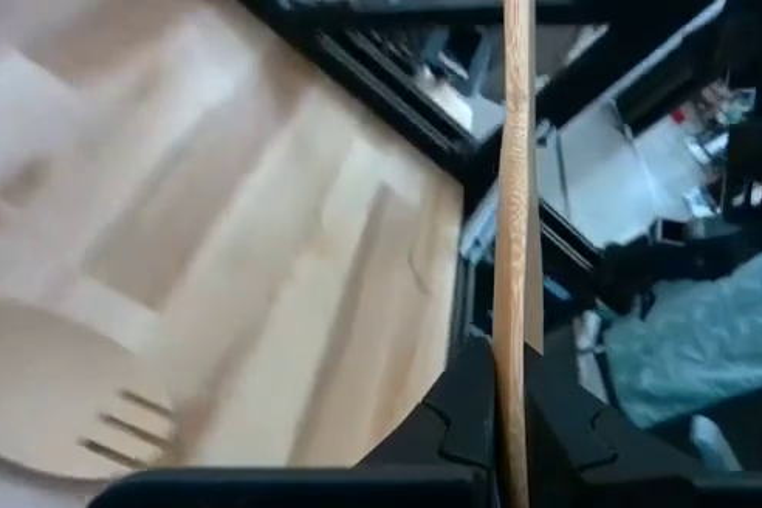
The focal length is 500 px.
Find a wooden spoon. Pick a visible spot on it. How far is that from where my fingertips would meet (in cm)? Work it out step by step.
Where the fingertips would meet: pixel (494, 370), depth ≈ 11.0 cm
Wooden spoon: pixel (58, 405), depth ≈ 20.0 cm
Ahead = object depth - fingertip depth = 20.0 - 11.0 = 9.0 cm
Right of the fingertips ≈ -16.8 cm
Down from the fingertips ≈ 3.0 cm
Distance = sqrt(ahead^2 + right^2 + down^2) = sqrt(9.0^2 + (-16.8)^2 + 3.0^2) = 19.3 cm
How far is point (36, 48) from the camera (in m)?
0.279
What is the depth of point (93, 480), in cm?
19.5
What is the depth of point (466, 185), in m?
0.551
